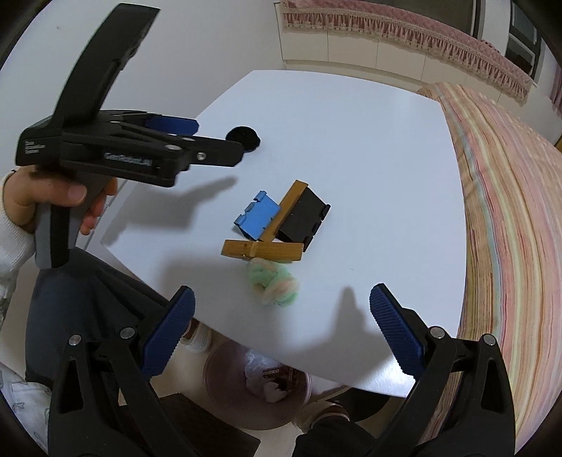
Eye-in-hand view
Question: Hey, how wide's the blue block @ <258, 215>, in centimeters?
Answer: Around 2.0 cm

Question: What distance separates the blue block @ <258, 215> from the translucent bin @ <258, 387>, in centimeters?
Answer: Around 53.4 cm

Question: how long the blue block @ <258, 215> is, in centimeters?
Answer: Around 3.4 cm

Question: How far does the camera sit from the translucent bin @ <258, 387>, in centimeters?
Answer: Around 46.4 cm

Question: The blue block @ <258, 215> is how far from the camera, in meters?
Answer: Around 0.154 m

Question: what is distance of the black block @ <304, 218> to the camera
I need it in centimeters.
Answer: Around 15.2 cm

